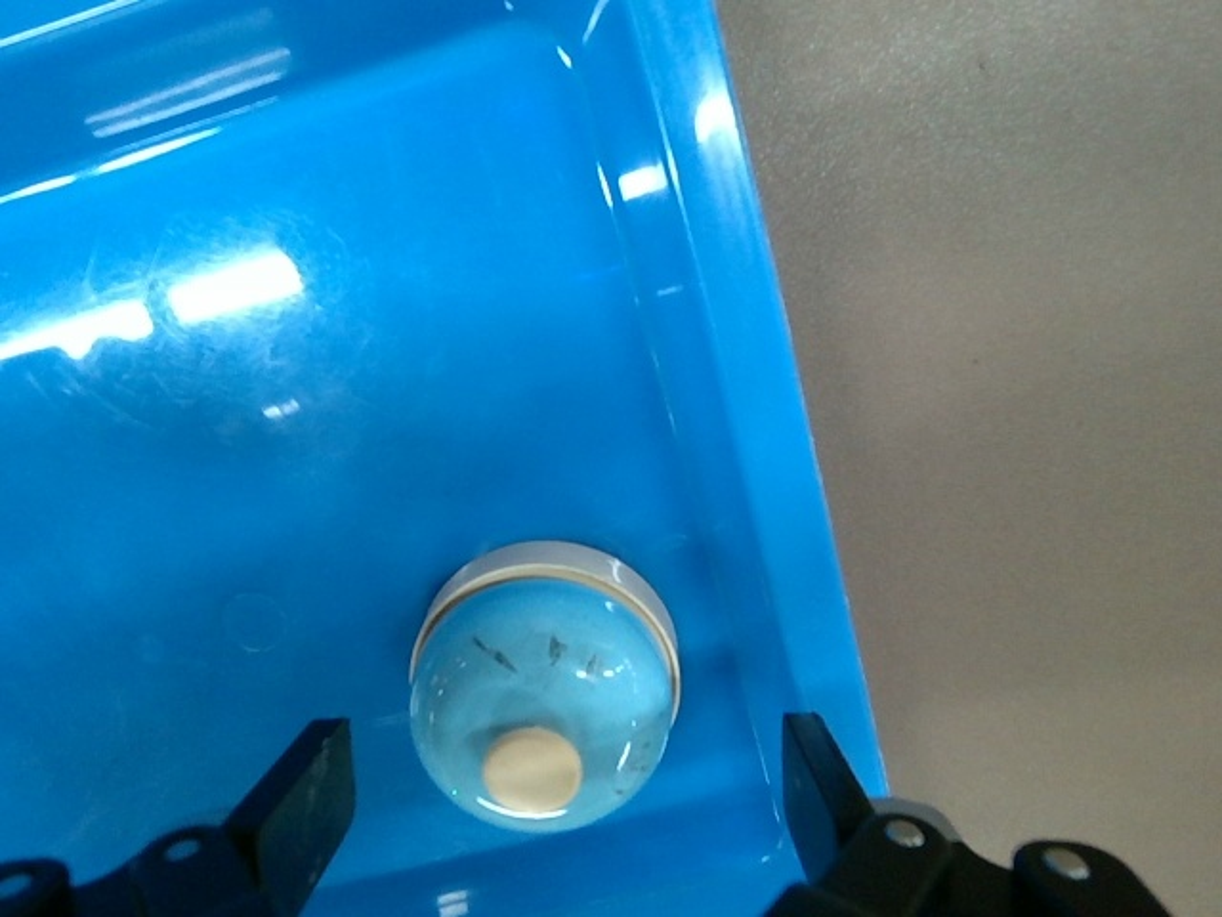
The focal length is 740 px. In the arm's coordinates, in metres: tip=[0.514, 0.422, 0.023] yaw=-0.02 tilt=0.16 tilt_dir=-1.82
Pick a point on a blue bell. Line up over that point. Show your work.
Blue bell: at (543, 688)
Going straight down, the gripper lands at: (566, 730)
Gap right in the picture ≈ -0.003 m
Gap up in the picture ≈ 0.020 m
Picture right, in the arm's axes = (cos(yaw), sin(yaw)) = (cos(-0.02), sin(-0.02)) = (1.000, -0.020)
Picture up, in the arm's axes = (-sin(yaw), cos(yaw)) = (0.020, 1.000)
Move = gap right × picture right + gap up × picture up = -0.003 × (1.000, -0.020) + 0.020 × (0.020, 1.000) = (-0.003, 0.020) m
Target = tip + move = (0.514, 0.422) + (-0.003, 0.020) = (0.511, 0.442) m
Length of the move = √((-0.003)² + 0.020²) = 0.02022 m
Lined up already (within 0.02 m)? 0.02022 ≥ 0.02, so no
